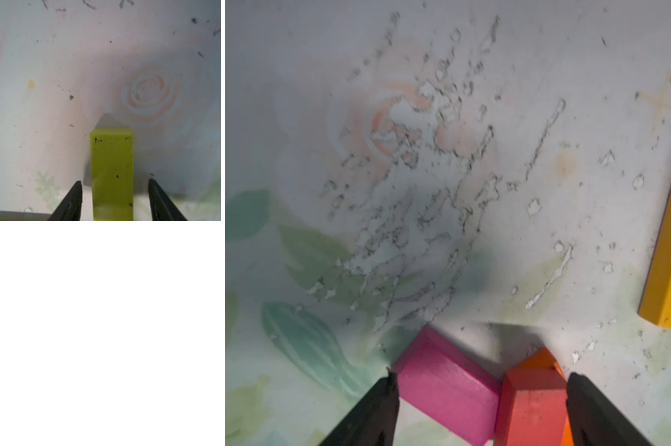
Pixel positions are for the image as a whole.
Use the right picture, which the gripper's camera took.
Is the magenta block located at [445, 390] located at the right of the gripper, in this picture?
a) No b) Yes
a
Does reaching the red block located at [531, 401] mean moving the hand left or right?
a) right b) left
a
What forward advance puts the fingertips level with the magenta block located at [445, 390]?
1.4 cm
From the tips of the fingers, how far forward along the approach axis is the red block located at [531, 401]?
0.9 cm
